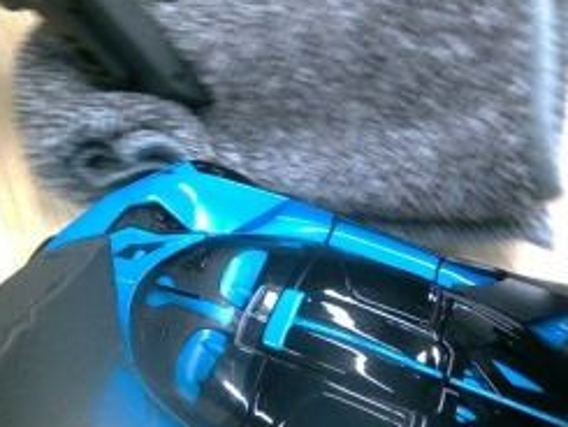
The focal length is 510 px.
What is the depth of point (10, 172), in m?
0.147
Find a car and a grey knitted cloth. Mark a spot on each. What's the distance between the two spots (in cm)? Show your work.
Car: pixel (344, 374), depth ≈ 8.8 cm
Grey knitted cloth: pixel (379, 61), depth ≈ 11.7 cm
Difference across the image ≈ 6.5 cm
Depth difference = 11.7 − 8.8 = 2.9 cm
Straight-line distance = √(difference across the image² + depth difference²) = √(6.5² + 2.9²) = 7.1 cm
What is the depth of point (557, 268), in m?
0.131
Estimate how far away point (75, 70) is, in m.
0.129
